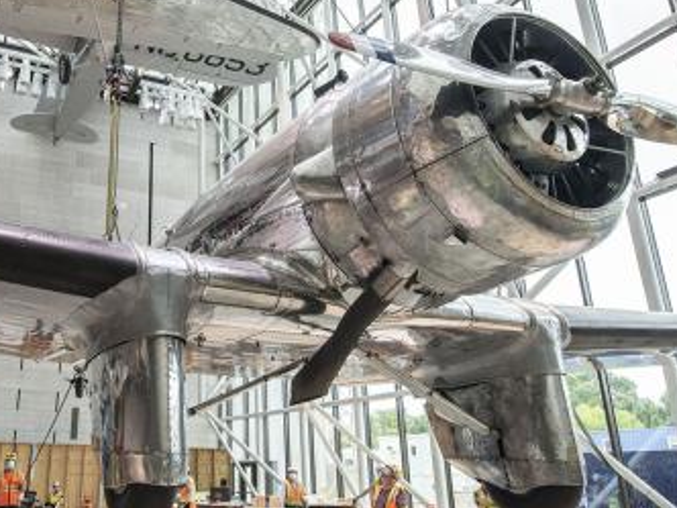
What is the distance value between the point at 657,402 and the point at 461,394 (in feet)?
27.7

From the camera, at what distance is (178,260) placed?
3.83 metres

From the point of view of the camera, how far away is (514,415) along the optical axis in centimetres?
550

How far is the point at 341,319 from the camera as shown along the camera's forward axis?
4249 millimetres

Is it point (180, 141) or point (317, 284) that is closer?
point (317, 284)

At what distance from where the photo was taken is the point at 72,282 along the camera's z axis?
350 centimetres

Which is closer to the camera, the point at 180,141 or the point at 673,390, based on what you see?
the point at 673,390

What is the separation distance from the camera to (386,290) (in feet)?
12.9

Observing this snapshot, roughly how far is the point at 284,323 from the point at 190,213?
2.17 m

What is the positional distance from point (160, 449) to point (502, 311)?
295cm

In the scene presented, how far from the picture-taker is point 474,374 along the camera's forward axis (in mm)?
5691

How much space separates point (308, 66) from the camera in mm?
22018

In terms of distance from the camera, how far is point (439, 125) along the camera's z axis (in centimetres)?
360

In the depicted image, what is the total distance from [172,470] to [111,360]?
0.73 m

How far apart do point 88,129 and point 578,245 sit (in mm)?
21200

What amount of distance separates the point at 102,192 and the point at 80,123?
262 centimetres

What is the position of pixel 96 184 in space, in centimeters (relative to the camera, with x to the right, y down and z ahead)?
(-879, -250, 2270)

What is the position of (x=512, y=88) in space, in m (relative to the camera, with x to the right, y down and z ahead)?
(0.77, -0.81, 3.53)

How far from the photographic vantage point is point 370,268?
3.98 metres

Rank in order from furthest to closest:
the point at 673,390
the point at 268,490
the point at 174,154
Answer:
the point at 174,154, the point at 268,490, the point at 673,390

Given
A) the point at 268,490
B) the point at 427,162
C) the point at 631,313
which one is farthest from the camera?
the point at 268,490

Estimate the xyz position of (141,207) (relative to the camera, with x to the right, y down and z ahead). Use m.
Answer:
(-7.43, -1.75, 23.86)

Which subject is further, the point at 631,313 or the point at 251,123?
the point at 251,123
